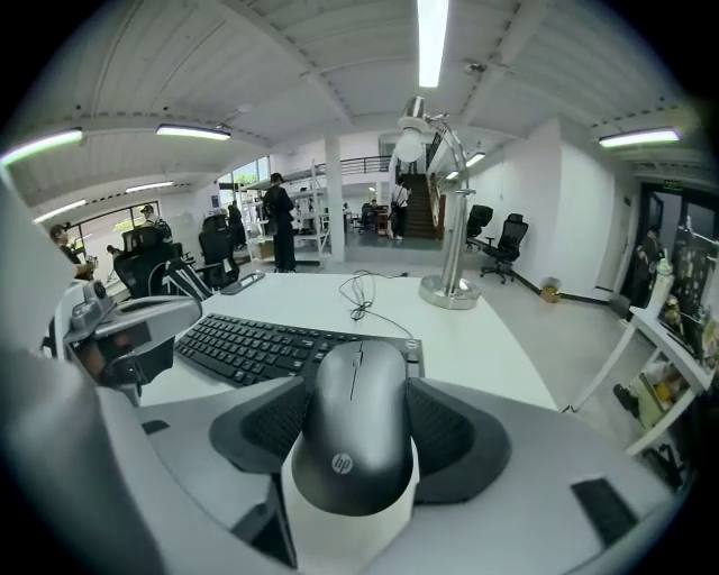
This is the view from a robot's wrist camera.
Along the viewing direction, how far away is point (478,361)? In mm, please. I'd say 228mm.
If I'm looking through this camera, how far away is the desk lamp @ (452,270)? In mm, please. I'd estimate 354mm.
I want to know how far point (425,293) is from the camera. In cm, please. Estimated at 38.7cm.
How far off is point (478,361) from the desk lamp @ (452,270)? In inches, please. About 8.1in.
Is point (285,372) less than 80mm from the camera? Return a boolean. False
